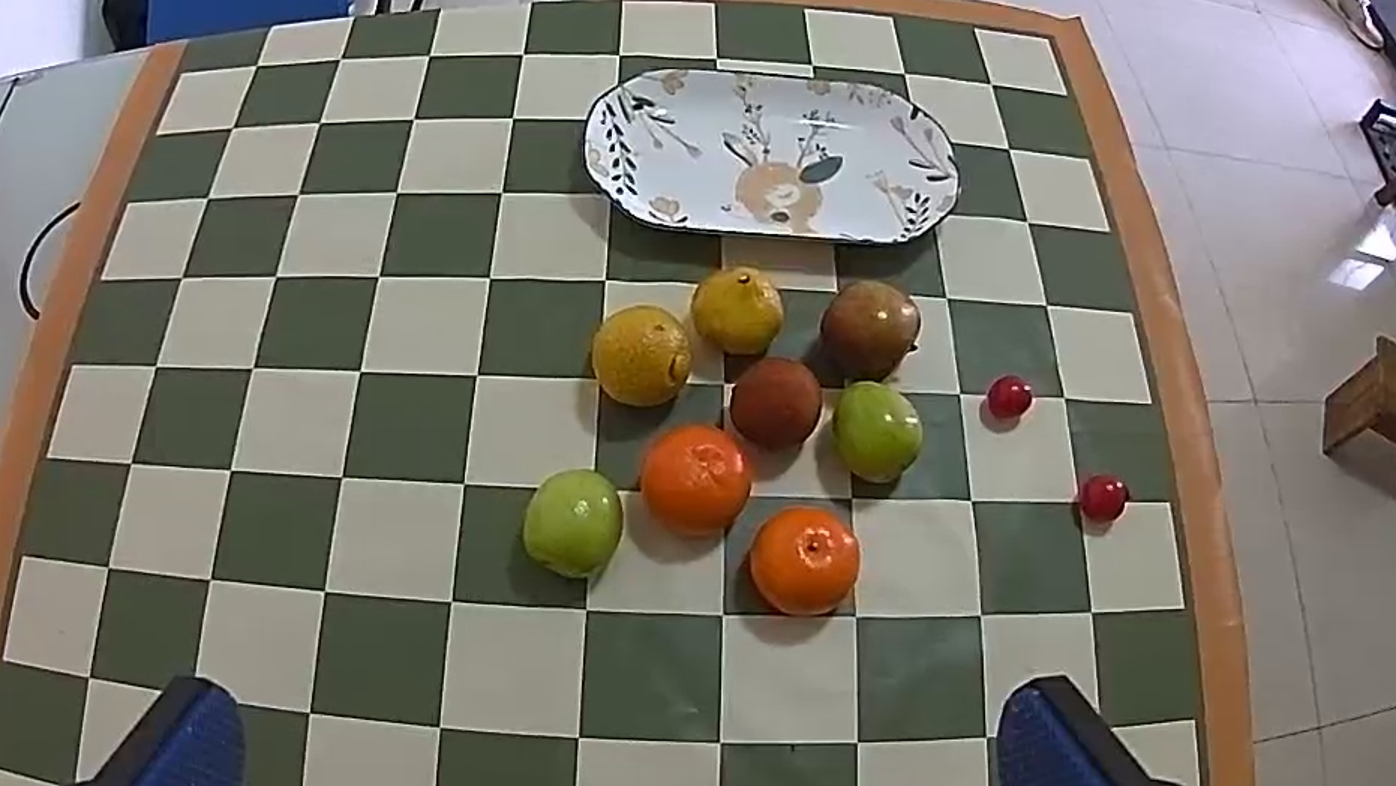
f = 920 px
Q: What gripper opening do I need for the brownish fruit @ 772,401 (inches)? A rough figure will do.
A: 2 in
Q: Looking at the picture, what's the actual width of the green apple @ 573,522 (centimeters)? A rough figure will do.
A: 6 cm
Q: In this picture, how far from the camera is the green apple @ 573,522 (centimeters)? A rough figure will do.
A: 52 cm
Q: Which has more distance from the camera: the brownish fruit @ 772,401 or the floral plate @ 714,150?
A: the floral plate
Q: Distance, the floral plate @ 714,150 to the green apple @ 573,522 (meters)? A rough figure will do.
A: 0.32 m
